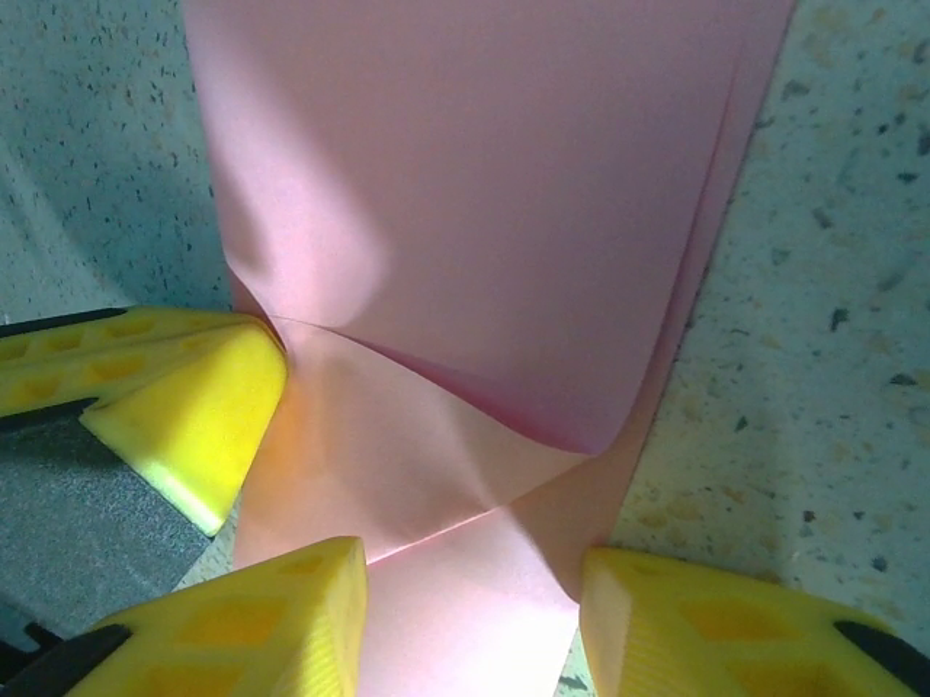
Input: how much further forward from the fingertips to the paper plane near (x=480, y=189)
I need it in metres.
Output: about 0.022 metres
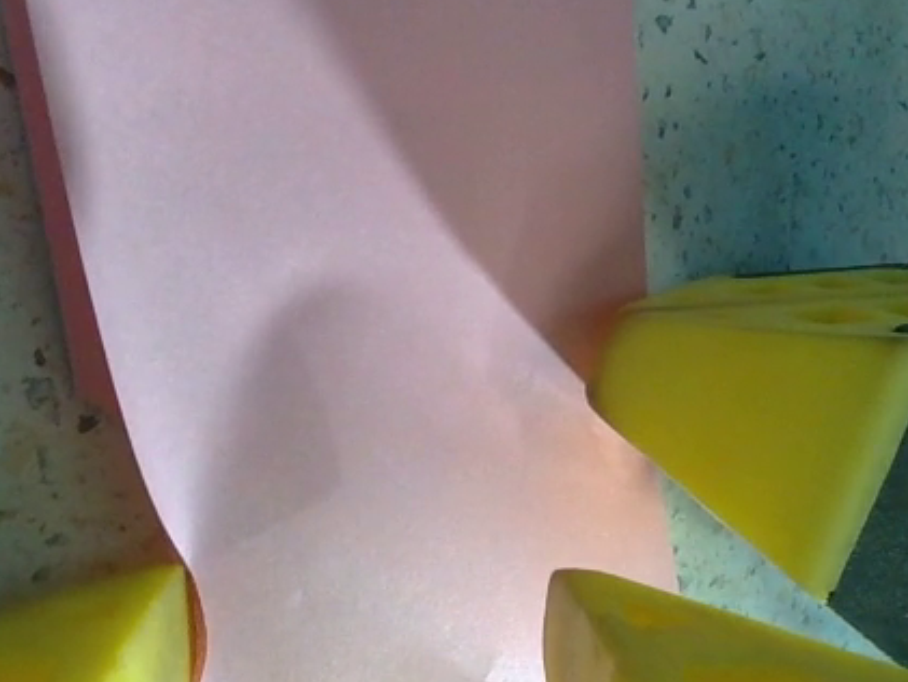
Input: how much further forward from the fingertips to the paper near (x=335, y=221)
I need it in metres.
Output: about 0.034 metres
